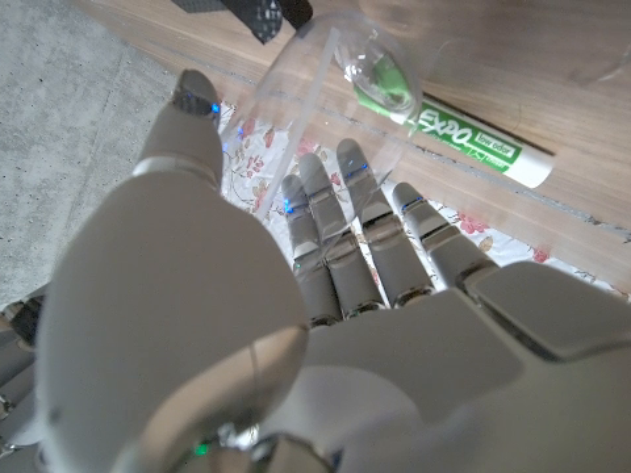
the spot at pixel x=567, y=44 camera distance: 100 millimeters
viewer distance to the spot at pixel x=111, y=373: 40 millimeters
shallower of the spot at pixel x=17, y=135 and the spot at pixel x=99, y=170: the spot at pixel x=17, y=135
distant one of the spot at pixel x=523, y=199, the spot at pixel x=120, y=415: the spot at pixel x=523, y=199
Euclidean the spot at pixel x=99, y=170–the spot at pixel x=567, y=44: 898 millimeters
